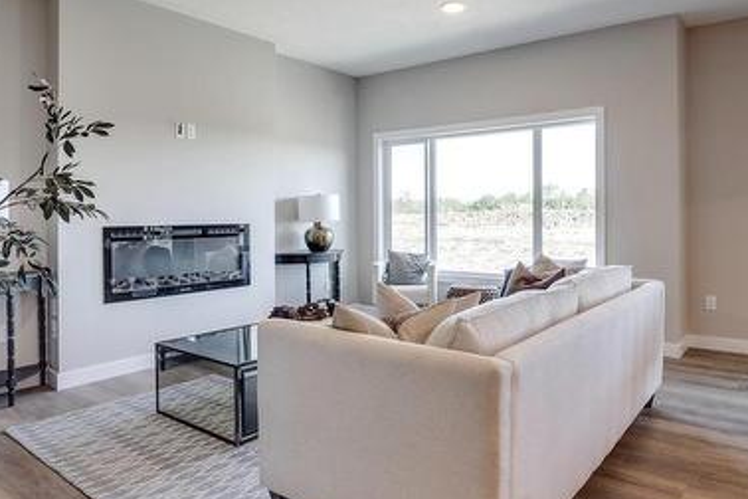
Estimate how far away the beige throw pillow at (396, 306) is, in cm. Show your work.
Endpoints: (376, 283), (414, 314)
Real size ≈ 19.1 cm
Size in the image = √((414 - 376)² + (314 - 283)²) = 49 px
Focal length ≈ 550 px
Depth = focal length · real size / size in the image = 550 · 19.1 / 49 = 214.4 cm
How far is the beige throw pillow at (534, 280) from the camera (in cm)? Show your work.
Endpoints: (505, 281), (566, 270)
Real size ≈ 38.0 cm
Size in the image = √((566 - 505)² + (281 - 270)²) = 62 px
Depth = focal length · real size / size in the image = 550 · 38.0 / 62 = 337.1 cm
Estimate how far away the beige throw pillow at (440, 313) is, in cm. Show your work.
Endpoints: (403, 340), (476, 292)
Real size ≈ 30.5 cm
Size in the image = √((476 - 403)² + (340 - 292)²) = 87 px
Depth = focal length · real size / size in the image = 550 · 30.5 / 87 = 192.8 cm
